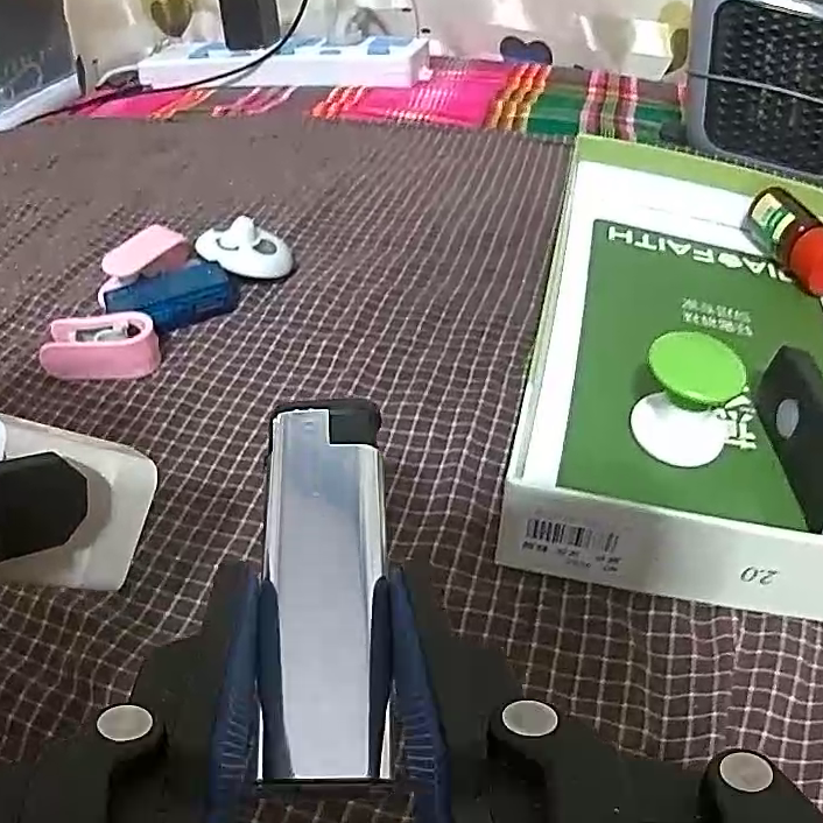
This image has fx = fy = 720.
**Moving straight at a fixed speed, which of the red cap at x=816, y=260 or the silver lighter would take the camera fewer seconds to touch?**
the silver lighter

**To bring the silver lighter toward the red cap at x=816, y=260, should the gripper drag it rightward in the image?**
yes

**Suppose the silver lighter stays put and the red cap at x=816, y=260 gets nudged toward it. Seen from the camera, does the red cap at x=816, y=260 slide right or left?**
left

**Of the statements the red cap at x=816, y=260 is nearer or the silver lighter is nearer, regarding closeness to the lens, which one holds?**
the silver lighter is nearer

